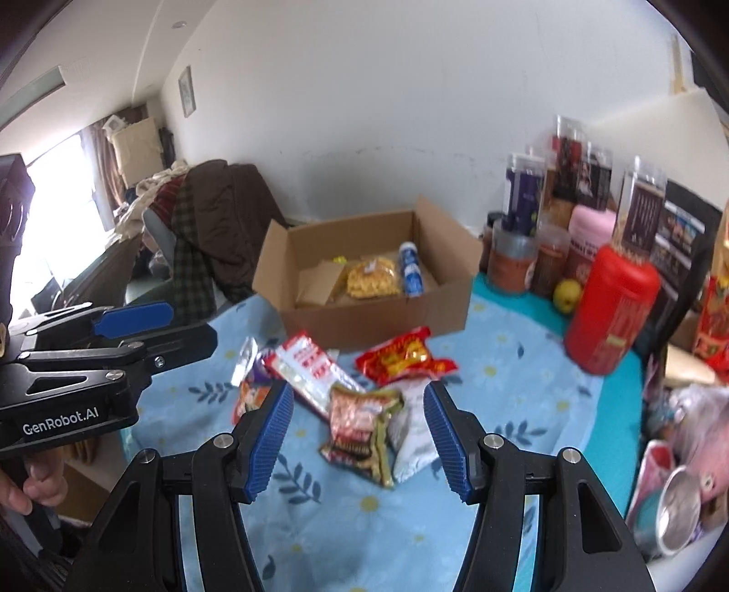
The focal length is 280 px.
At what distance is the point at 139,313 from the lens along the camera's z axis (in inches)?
5.45

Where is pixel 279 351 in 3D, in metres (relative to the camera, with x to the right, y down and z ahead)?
(-0.088, 0.045, 0.301)

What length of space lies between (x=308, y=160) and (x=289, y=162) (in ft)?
0.429

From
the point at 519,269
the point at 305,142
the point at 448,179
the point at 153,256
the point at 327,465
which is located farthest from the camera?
the point at 153,256

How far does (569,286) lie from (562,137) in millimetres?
267

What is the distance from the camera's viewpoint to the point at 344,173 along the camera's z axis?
80.5cm

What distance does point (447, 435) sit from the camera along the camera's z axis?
0.273 feet

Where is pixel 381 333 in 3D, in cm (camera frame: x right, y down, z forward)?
(2.7, 2.6, 33.4)

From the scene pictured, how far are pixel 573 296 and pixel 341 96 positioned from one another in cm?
76.6

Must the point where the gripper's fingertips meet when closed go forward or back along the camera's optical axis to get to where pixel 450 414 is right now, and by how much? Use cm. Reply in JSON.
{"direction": "back", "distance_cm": 4.0}

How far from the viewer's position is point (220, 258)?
796mm

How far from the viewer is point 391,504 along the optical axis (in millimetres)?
203

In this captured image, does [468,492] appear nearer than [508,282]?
Yes

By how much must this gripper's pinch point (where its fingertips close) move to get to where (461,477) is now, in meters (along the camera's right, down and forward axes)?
(0.028, 0.011, -0.063)

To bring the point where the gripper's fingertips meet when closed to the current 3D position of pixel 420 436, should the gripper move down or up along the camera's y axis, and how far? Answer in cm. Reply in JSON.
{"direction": "down", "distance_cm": 7.0}

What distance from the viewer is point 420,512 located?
0.193 metres

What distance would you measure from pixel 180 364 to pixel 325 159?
0.884 meters

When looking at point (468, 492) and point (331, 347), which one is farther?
point (331, 347)

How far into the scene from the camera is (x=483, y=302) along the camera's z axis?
405 mm

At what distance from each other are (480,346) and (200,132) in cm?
206.7

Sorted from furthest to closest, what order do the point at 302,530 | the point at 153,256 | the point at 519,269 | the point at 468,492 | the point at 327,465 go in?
1. the point at 153,256
2. the point at 519,269
3. the point at 327,465
4. the point at 302,530
5. the point at 468,492

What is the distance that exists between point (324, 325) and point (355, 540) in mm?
226

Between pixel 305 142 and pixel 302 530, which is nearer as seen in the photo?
pixel 302 530

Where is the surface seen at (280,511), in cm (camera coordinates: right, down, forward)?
(-7.2, 18.2, 20.1)

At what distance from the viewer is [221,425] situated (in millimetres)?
277

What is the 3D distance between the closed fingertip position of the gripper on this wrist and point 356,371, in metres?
0.204

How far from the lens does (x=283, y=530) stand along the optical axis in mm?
185
